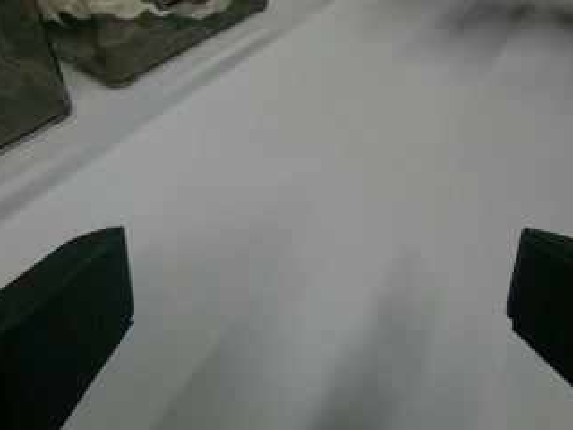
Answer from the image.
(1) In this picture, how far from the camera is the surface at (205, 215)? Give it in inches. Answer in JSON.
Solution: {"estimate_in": 6.3}
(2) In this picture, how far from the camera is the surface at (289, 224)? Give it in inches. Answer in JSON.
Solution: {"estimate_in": 6.4}
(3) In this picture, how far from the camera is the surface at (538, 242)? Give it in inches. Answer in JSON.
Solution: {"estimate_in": 3.2}
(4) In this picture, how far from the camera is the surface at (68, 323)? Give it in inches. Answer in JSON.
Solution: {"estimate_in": 2.4}
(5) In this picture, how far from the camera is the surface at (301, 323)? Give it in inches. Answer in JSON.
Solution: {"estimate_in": 5.3}
